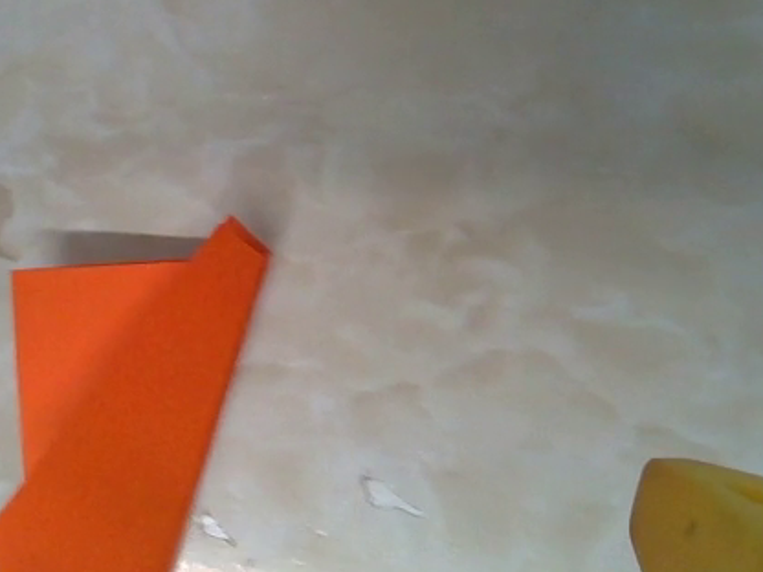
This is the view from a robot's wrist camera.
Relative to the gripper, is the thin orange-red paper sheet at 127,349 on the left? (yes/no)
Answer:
yes
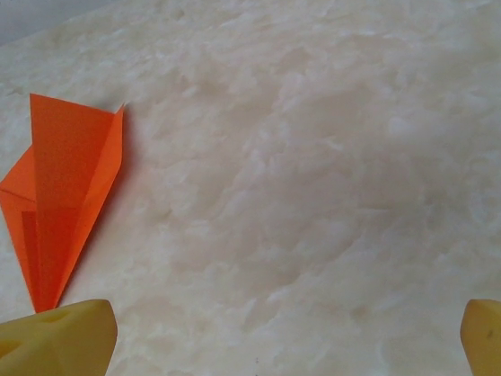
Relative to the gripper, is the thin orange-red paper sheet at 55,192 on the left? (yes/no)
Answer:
yes
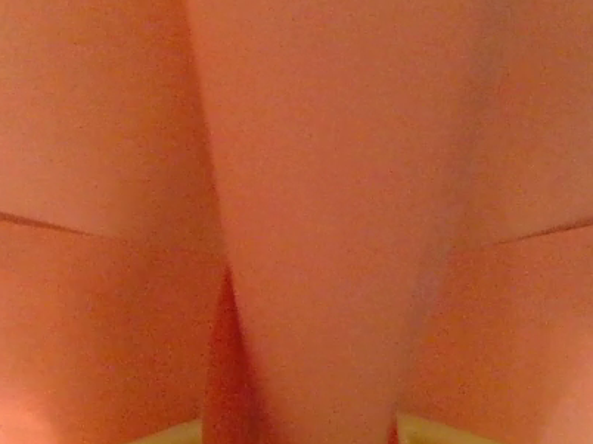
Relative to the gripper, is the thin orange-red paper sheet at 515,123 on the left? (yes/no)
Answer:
no
